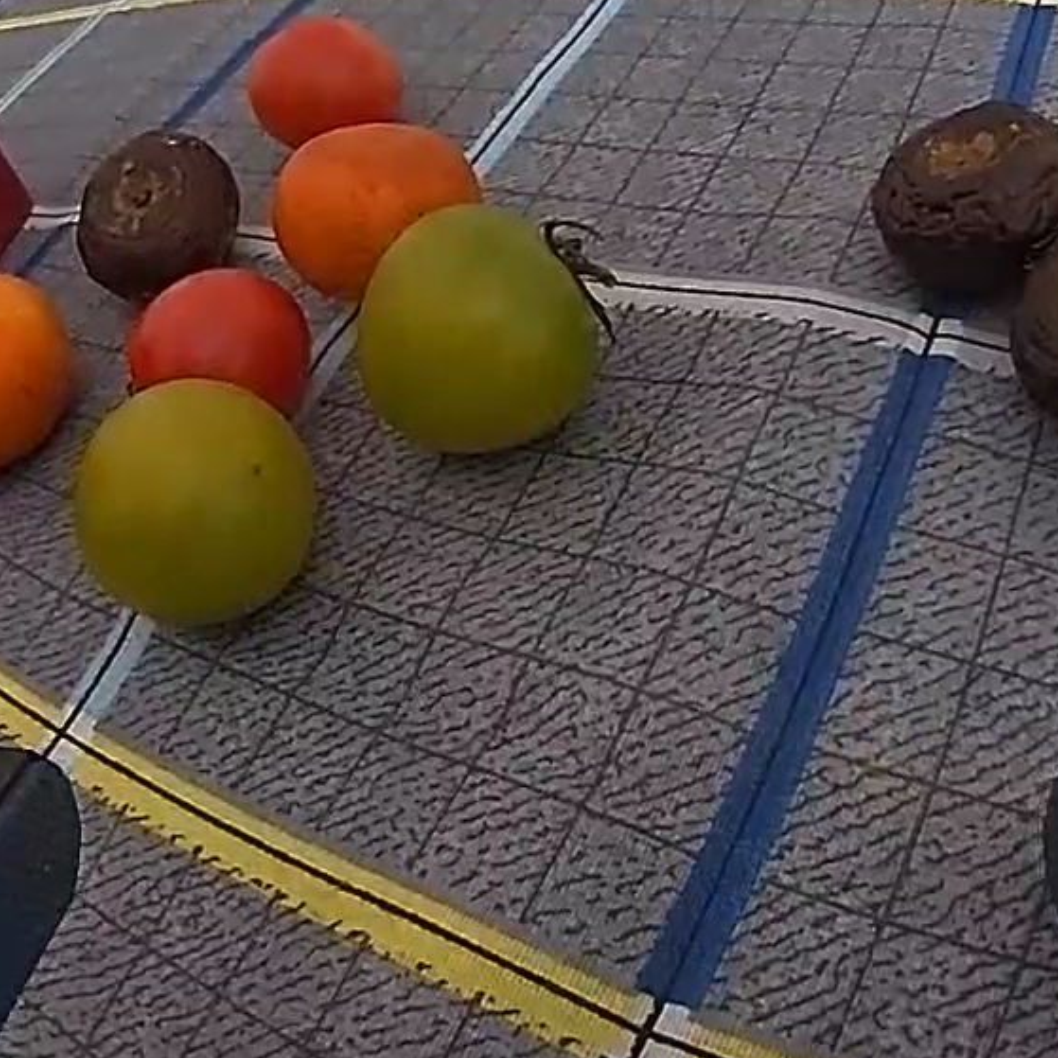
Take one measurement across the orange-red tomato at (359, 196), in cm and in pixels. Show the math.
Real size ≈ 3.5 cm
Opposite edges: (285, 263), (434, 131)
Apparent size = √((434 - 285)² + (263 - 131)²) = 199 px
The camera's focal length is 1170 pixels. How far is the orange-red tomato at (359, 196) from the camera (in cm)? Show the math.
Depth = focal length × real size / apparent size = 1170 × 3.5 / 199 = 20.6 cm
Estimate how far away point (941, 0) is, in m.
0.237
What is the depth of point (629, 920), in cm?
12.5
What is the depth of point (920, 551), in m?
0.148
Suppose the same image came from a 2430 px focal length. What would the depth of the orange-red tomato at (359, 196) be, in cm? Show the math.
Depth = focal length × real size / apparent size = 2430 × 3.5 / 199 = 42.7 cm
